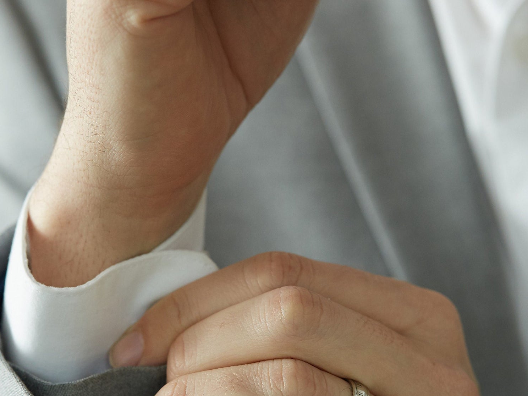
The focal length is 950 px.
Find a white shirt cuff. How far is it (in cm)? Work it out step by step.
Position in the image: (91, 305)
Edge pixels: (4, 344), (200, 249)
Apparent size = √((200 - 4)² + (344 - 249)²) = 218 px
True size ≈ 7.0 cm
Distance = focal length · true size / apparent size = 950 · 7.0 / 218 = 30.5 cm
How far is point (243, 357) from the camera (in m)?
0.279
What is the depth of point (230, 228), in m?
0.440
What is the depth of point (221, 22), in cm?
30.2
